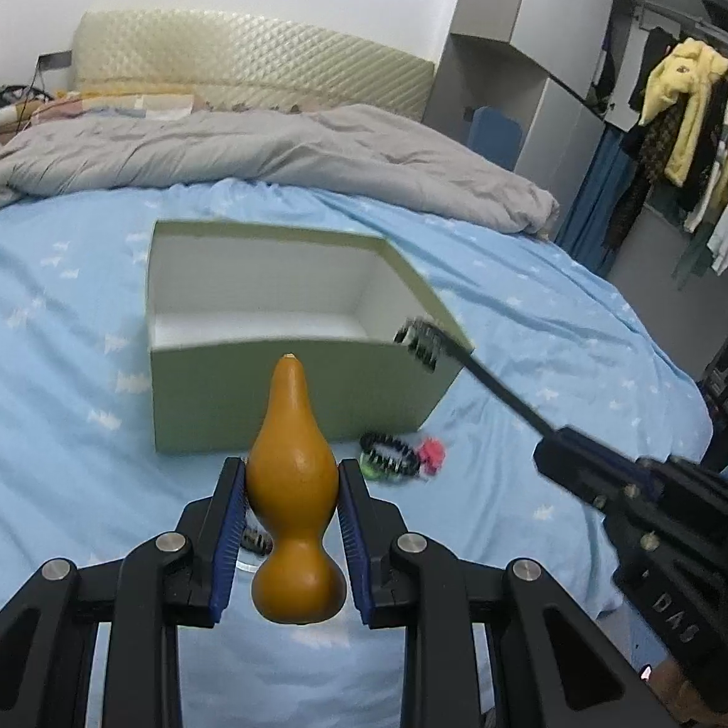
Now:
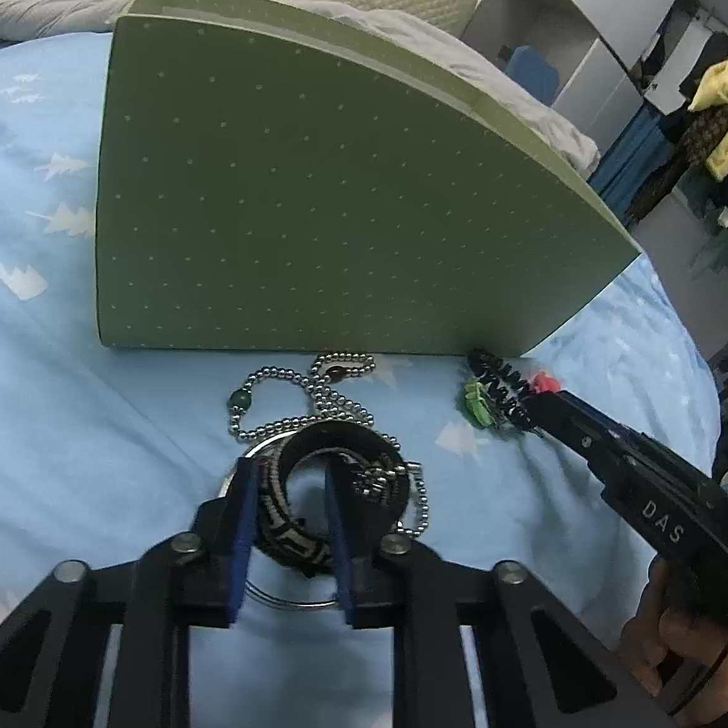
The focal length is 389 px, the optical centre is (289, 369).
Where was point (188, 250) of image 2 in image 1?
[192, 414]
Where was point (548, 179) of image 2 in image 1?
[360, 346]
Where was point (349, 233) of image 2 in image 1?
[259, 398]
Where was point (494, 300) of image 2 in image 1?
[363, 407]
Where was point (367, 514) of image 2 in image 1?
on the gripper
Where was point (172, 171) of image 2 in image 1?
[181, 390]
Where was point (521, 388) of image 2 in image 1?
[408, 453]
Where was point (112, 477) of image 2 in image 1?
[168, 511]
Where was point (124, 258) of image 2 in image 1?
[167, 418]
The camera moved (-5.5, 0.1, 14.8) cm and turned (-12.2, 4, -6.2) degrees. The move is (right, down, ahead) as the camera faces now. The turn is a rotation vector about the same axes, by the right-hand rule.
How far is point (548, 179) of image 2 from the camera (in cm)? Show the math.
In image 1: (360, 346)
Lens distortion: too large to triangulate
Depth: about 9.9 cm
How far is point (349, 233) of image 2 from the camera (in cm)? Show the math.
In image 1: (259, 398)
Lens distortion: small
Without the rotation = (259, 398) rotated by (12.2, -4, 6.2) degrees = (233, 310)
Shift in x = 233 - 349 = -116 px
Pixels from centre = 233 - 289 = -56 px
Depth = (focal length * move right - pixels from centre * move ahead) / shift = (389 * (-5.5) - (-56) * 14.8) / (-116) = (-2139.5 - (-828.8)) / (-116) = -1310.7 / (-116) = 11.3 cm
